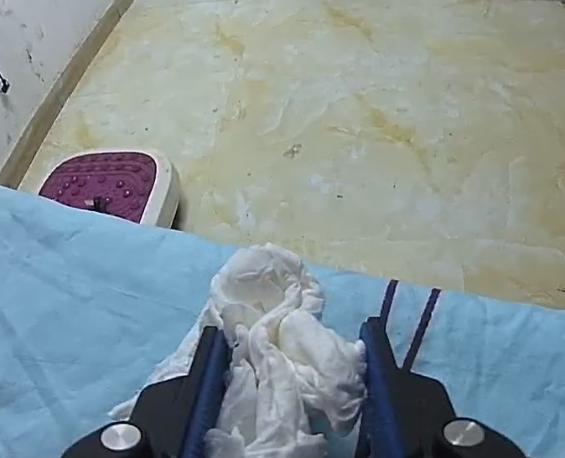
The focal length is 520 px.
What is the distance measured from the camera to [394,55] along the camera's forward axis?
4.968 ft

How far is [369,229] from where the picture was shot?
3.680 ft

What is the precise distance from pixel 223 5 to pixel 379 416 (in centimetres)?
201.3

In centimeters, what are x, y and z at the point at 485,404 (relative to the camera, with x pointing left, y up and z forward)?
(-5.7, -5.0, 13.1)

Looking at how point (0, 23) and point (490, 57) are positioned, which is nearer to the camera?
point (0, 23)

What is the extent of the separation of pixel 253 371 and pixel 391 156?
118.6cm

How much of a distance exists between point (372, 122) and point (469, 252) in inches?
18.44

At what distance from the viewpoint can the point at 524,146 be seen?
1.208 metres

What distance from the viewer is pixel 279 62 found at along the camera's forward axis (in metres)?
1.567

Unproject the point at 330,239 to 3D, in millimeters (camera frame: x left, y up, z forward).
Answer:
(-105, -22, 1122)

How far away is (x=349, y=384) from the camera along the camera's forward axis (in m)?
0.108

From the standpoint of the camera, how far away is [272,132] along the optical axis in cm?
136.2

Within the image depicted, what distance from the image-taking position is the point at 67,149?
143.9 cm

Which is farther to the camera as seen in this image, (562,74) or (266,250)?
(562,74)

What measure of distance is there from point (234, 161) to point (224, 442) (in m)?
1.239

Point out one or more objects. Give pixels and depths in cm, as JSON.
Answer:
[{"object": "crumpled white tissue", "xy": [279, 371], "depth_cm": 11.1}]

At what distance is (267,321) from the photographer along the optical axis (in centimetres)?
12.4

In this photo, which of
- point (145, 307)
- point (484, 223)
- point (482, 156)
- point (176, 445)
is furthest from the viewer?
point (482, 156)
